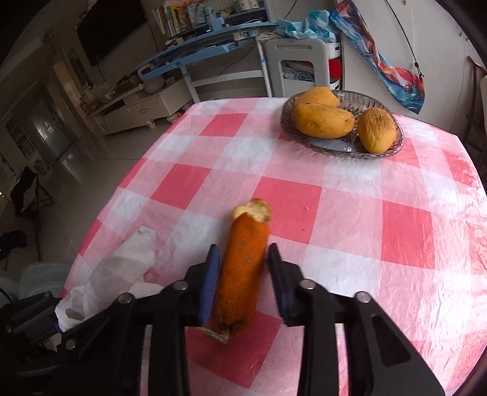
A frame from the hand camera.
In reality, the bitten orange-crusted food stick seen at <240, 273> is 0.025 meters wide.
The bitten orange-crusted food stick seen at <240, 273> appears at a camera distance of 0.104 meters.
